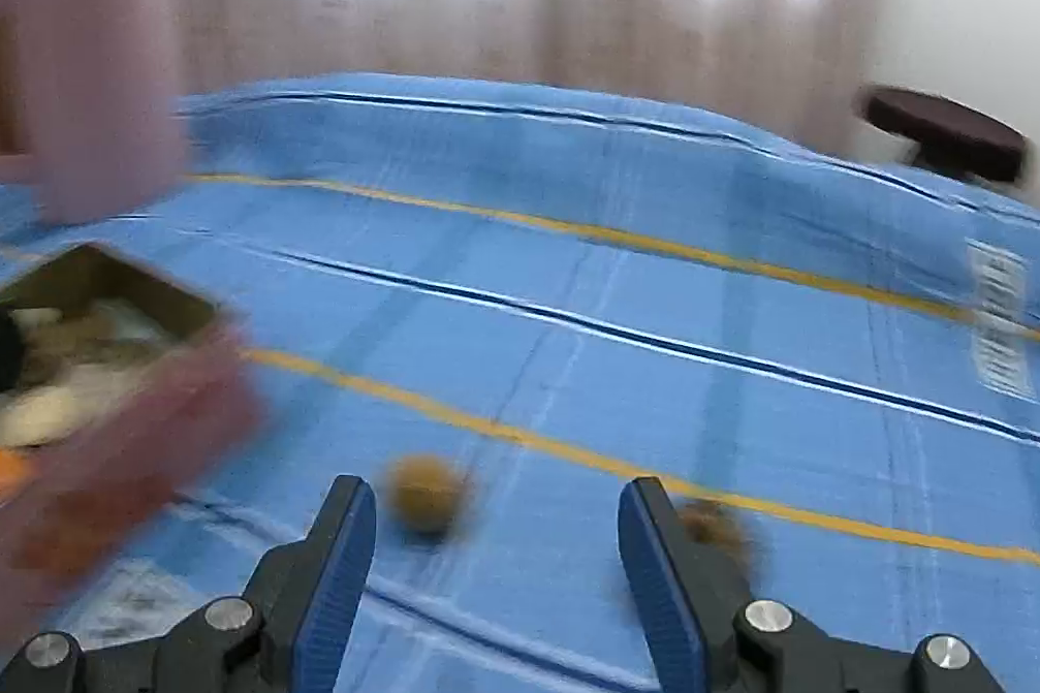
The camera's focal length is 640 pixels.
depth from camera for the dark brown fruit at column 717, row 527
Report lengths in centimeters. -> 16.8 cm.
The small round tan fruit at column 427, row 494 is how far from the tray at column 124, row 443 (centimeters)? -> 10.0 cm.
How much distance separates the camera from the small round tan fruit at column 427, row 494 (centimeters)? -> 18.7 cm.
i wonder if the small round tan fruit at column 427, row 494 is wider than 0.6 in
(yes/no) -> Yes.
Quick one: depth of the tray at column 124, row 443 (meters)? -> 0.178 m.
